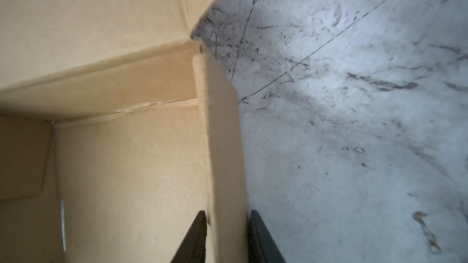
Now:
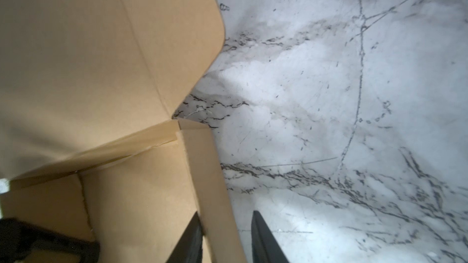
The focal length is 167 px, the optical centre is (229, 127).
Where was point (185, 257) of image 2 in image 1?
on the gripper
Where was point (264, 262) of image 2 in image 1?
on the gripper
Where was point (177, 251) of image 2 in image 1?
on the gripper
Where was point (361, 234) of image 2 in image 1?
out of view
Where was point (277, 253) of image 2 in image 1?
on the gripper
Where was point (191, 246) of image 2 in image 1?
on the gripper
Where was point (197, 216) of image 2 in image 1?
on the gripper
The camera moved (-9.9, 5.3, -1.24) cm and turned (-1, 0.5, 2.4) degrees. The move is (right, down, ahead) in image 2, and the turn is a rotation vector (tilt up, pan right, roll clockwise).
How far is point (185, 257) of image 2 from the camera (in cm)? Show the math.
In image 1: it moves with the camera, so can't triangulate
Estimated depth ~ 6.4 cm
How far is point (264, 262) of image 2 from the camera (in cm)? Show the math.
In image 1: it moves with the camera, so can't triangulate
Estimated depth ~ 6.5 cm
